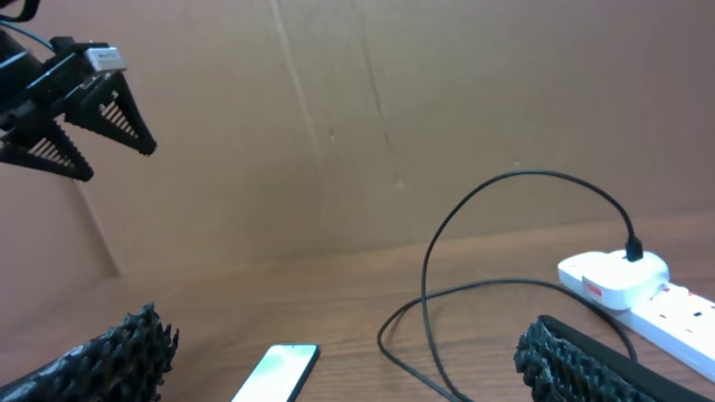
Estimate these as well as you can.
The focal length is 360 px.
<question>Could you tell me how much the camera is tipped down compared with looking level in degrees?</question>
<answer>17°.</answer>
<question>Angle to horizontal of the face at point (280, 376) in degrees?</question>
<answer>0°.</answer>
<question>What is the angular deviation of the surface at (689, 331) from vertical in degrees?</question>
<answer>85°.</answer>
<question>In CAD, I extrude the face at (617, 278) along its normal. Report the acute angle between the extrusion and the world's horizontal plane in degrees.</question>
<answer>76°.</answer>
